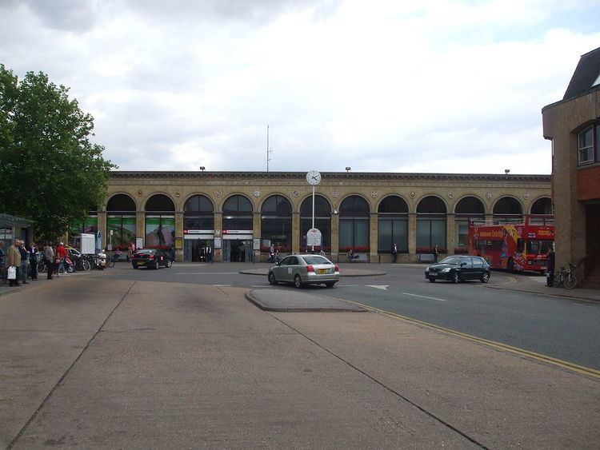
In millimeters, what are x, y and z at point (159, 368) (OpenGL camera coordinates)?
(-1894, -1943, -7789)

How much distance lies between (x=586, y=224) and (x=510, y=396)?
861 inches

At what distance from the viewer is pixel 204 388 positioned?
22.1 ft

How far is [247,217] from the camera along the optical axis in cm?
5516

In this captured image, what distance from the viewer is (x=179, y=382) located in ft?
23.1

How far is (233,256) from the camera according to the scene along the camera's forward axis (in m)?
55.4

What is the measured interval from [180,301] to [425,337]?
8.40 metres

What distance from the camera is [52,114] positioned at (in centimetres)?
3350

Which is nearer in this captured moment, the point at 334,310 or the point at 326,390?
the point at 326,390

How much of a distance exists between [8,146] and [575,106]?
28274 mm

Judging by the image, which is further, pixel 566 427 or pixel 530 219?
pixel 530 219

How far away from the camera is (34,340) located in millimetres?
9820

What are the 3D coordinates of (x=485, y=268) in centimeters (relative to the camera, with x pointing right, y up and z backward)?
(958, -228, -2988)

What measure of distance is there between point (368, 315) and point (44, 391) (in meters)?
9.26

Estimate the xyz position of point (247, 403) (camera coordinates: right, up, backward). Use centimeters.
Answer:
(-56, -190, -615)

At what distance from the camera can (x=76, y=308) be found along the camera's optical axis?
14820 millimetres

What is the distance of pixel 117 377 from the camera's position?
7.27 m

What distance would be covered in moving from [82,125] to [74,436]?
108 feet

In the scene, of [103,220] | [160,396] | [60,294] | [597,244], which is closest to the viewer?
[160,396]

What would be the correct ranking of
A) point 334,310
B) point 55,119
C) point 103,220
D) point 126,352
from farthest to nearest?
point 103,220, point 55,119, point 334,310, point 126,352

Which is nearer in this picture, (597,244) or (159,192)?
(597,244)

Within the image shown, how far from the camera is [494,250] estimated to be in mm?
40781

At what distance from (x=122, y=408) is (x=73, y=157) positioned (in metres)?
29.8
